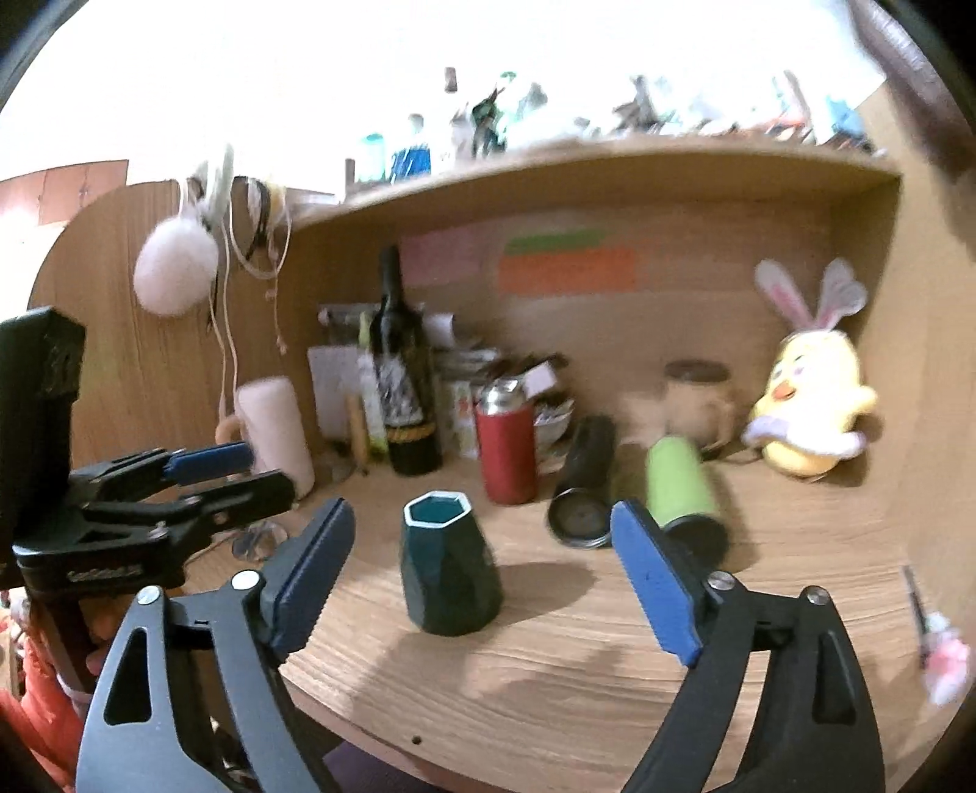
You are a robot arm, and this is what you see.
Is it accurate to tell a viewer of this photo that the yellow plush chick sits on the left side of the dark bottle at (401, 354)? no
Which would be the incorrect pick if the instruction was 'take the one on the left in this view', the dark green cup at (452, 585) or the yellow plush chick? the yellow plush chick
